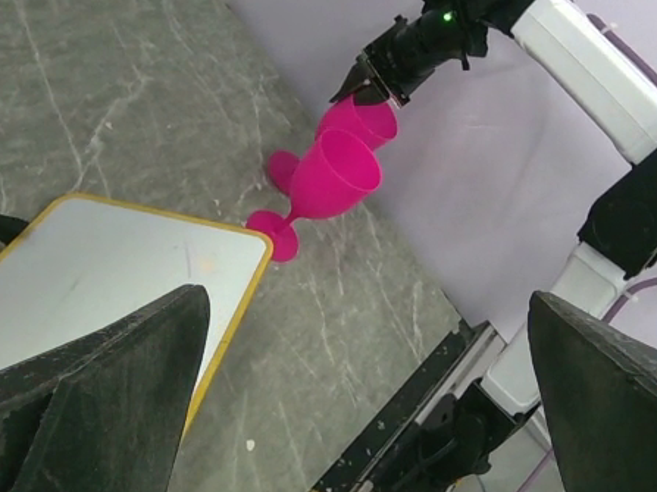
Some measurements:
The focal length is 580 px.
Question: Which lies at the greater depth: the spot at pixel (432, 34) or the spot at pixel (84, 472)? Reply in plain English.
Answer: The spot at pixel (432, 34).

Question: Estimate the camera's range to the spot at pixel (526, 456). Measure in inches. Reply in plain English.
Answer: Maybe 34.8 inches.

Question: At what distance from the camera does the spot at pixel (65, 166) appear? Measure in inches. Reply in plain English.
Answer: Depth: 23.7 inches.

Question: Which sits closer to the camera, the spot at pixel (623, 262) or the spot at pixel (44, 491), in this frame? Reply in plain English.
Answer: That's the spot at pixel (44, 491).

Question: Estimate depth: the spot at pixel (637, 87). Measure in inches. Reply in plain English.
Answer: 18.3 inches.

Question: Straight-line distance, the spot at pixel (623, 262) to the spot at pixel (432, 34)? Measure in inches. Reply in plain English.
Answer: Close to 11.8 inches.

